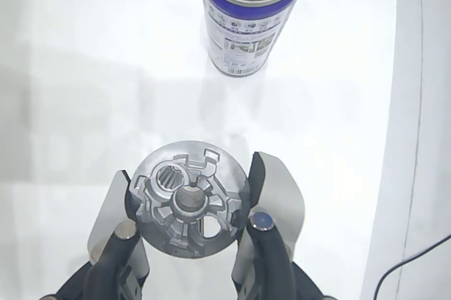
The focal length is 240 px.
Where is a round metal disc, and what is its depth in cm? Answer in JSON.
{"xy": [188, 184], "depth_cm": 10.1}
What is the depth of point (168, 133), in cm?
18.8
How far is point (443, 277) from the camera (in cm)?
72.3
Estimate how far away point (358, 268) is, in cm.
18.4
